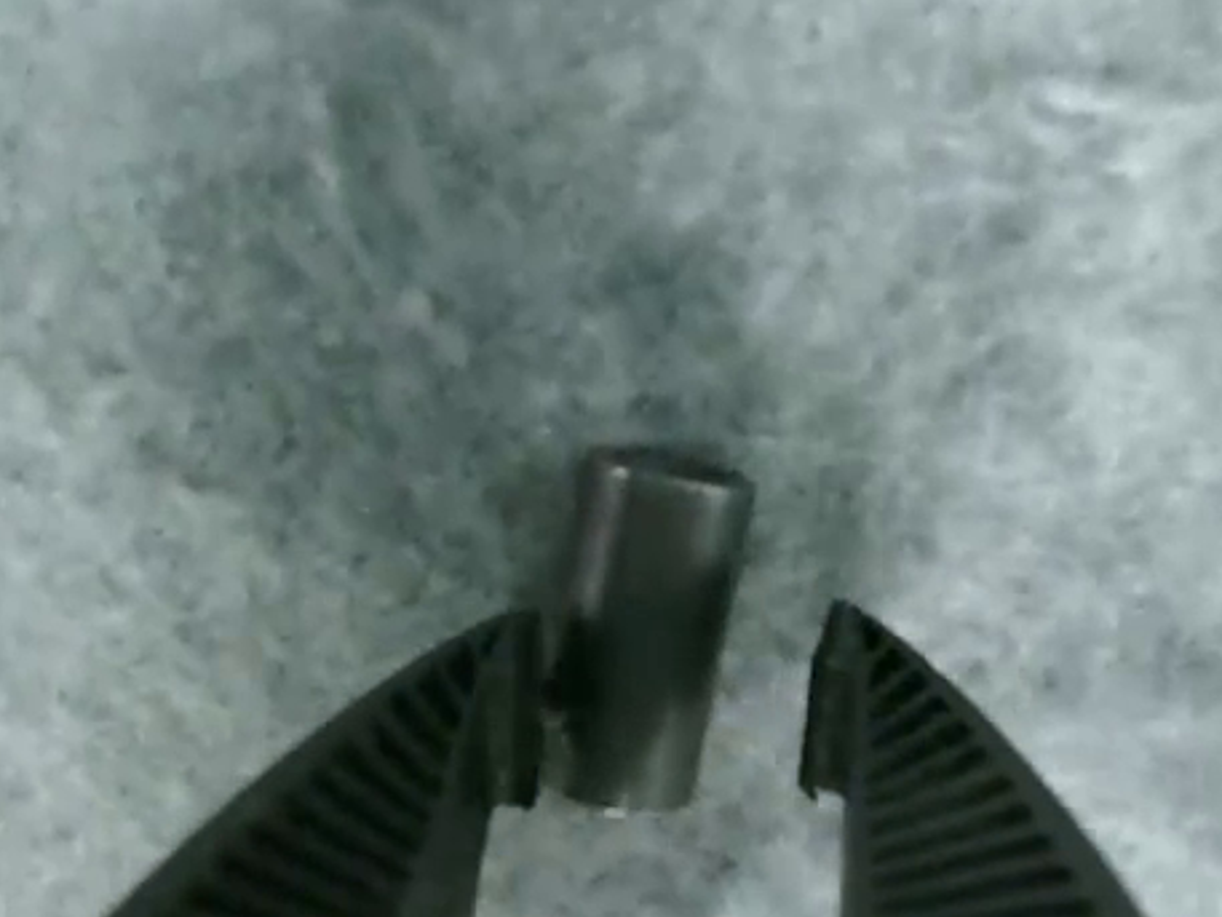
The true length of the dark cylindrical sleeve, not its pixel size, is 36mm.
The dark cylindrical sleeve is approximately 17mm in width.
